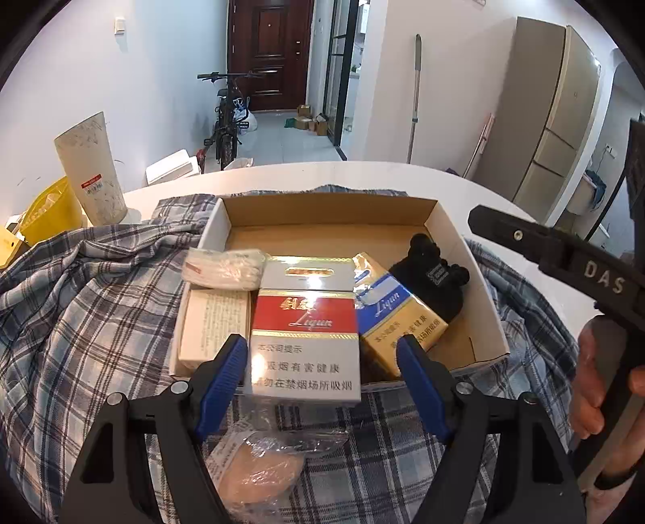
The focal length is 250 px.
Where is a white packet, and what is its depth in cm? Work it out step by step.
Pixel: (222, 266)
Opposite edges: (224, 251), (224, 290)
Size in the image = 290 - 251 = 39 px
Physical size ≈ 2.4 cm
Distance = focal length · physical size / size in the image = 250 · 2.4 / 39 = 15.4 cm
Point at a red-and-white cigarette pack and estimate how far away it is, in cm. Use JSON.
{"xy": [304, 343], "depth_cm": 12.1}
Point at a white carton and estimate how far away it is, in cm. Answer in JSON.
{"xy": [214, 323], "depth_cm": 13.5}
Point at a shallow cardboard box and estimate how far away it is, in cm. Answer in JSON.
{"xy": [331, 210], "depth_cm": 25.5}
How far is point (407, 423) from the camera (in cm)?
14.9
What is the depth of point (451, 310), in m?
0.182
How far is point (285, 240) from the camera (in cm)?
25.1
